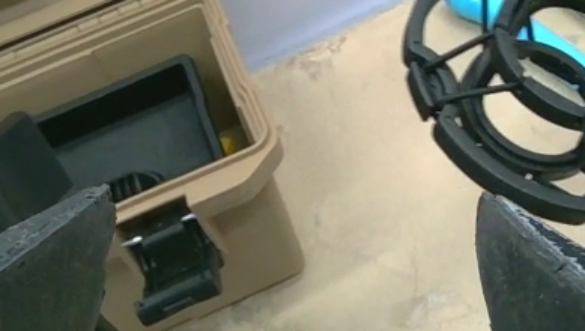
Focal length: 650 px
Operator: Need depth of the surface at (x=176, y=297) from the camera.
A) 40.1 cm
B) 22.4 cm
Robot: A
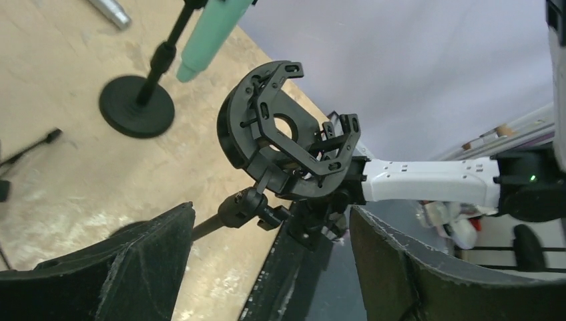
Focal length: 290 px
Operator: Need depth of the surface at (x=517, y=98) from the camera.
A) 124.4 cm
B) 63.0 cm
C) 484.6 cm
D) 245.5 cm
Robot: B
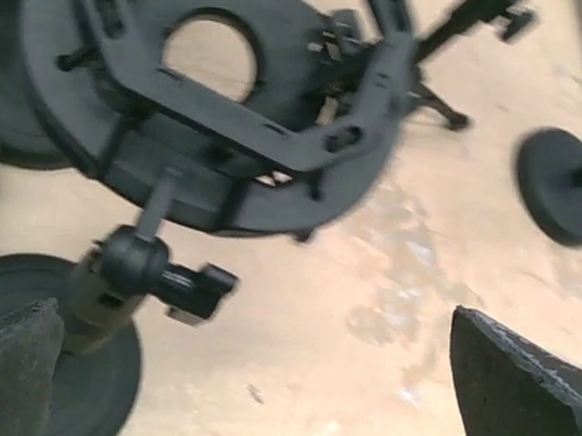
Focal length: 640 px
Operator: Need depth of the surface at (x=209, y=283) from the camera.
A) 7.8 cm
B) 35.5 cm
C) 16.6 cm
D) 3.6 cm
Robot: C
